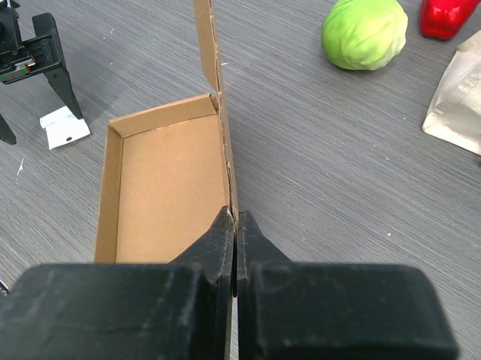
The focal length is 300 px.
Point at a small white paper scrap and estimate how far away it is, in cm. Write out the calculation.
Position in the image: (64, 129)
Edges: (46, 132), (81, 119)
Apparent size = √((81 − 46)² + (132 − 119)²) = 37 px
Actual size ≈ 4.8 cm
Depth = focal length × actual size / apparent size = 300 × 4.8 / 37 = 38.9 cm
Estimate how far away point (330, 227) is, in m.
0.32
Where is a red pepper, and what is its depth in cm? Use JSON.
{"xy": [443, 18], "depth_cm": 37.4}
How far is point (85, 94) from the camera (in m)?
0.41
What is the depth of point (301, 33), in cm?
42.7
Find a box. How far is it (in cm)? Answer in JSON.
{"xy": [169, 179], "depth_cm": 33.6}
